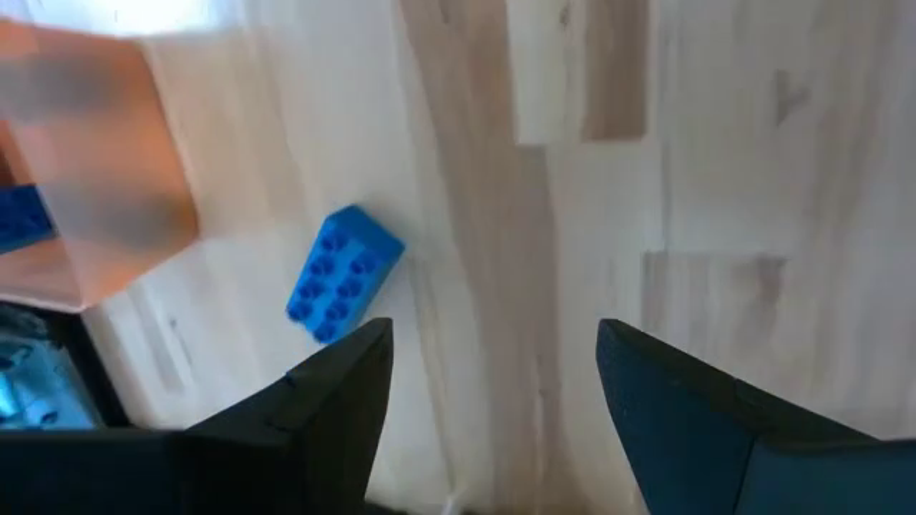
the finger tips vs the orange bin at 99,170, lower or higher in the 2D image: lower
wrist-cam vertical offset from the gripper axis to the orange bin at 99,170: up: 23 mm
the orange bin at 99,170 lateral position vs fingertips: left: 175 mm
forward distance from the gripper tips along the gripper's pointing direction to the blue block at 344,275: 98 mm
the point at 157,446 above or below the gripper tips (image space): below
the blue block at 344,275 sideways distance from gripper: left: 63 mm
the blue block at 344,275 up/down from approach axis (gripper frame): down: 22 mm
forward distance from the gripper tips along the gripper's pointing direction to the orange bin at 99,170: 112 mm
